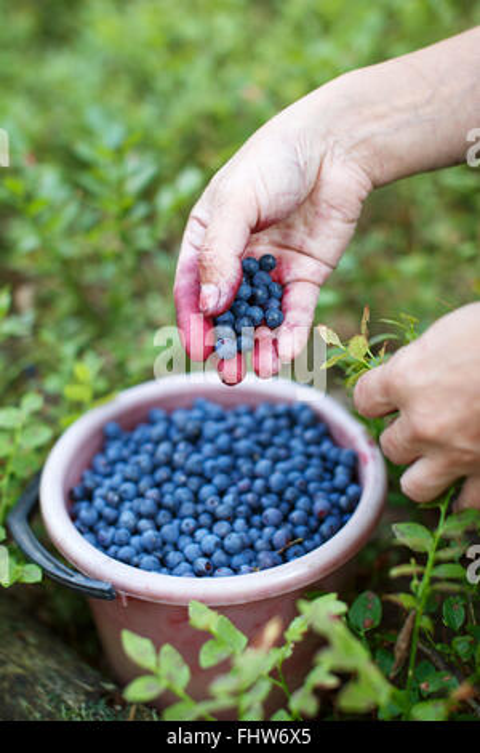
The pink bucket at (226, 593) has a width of 21.2 cm.
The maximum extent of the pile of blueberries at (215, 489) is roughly 20.7 cm.
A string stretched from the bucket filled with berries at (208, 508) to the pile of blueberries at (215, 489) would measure 1.8 cm.
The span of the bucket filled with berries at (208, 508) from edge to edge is 26.1 cm.
